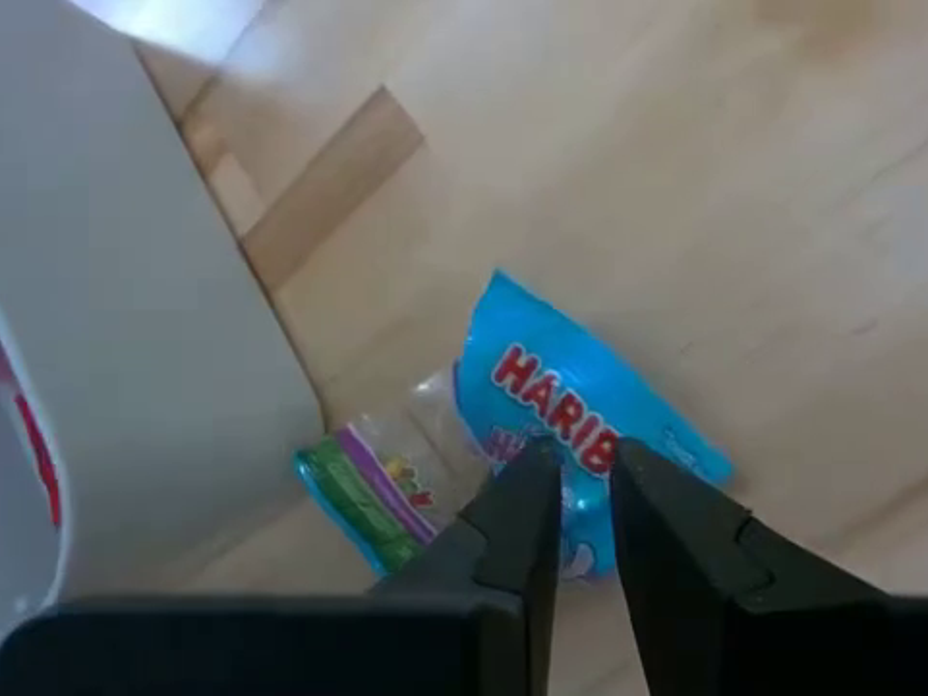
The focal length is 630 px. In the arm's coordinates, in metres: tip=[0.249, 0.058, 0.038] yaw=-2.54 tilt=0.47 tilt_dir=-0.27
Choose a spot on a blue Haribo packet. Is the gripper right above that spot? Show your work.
Blue Haribo packet: pixel (579, 395)
Going straight down, the gripper lands at: (629, 431)
Offset right in the picture: about -0.009 m
Offset up in the picture: about 0.010 m
Picture right, in the arm's axes = (cos(yaw), sin(yaw)) = (cos(-2.54), sin(-2.54)) = (-0.824, -0.566)
Picture up, in the arm's axes = (-sin(yaw), cos(yaw)) = (0.566, -0.824)
Move = offset right * picture right + offset up * picture up = -0.009 * (-0.824, -0.566) + 0.010 * (0.566, -0.824) = (0.013, -0.003) m
New position = tip + move = (0.249, 0.058) + (0.013, -0.003) = (0.262, 0.055) m
Distance to move = sqrt(0.013^2 + (-0.003)^2) = 0.013 m
Lined up (within 0.02 m)? 0.013 < 0.02, so yes
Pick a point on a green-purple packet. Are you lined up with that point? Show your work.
Green-purple packet: pixel (364, 482)
Going straight down, the gripper lands at: (629, 431)
Offset right in the picture: about -0.066 m
Offset up in the picture: about -0.013 m
Picture right, in the arm's axes = (cos(yaw), sin(yaw)) = (cos(-2.54), sin(-2.54)) = (-0.824, -0.566)
Picture up, in the arm's axes = (-sin(yaw), cos(yaw)) = (0.566, -0.824)
Move = offset right * picture right + offset up * picture up = -0.066 * (-0.824, -0.566) + (-0.013) * (0.566, -0.824) = (0.047, 0.048) m
New position = tip + move = (0.249, 0.058) + (0.047, 0.048) = (0.296, 0.106) m
Distance to move = sqrt(0.047^2 + 0.048^2) = 0.067 m
Lined up (within 0.02 m)? 0.067 >= 0.02, so no
